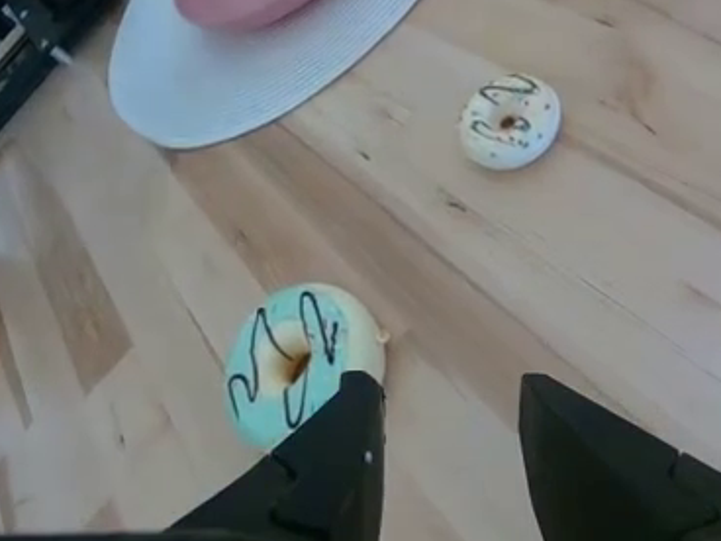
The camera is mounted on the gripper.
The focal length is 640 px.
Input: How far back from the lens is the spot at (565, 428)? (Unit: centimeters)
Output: 8.2 centimeters.
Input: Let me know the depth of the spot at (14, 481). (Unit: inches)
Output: 15.9 inches.
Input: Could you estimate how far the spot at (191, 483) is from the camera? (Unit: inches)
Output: 12.8 inches.
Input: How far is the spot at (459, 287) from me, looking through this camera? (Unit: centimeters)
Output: 29.2 centimeters.
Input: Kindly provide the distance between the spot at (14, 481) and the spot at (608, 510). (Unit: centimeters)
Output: 42.9 centimeters.
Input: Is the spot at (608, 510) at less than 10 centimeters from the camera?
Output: Yes.
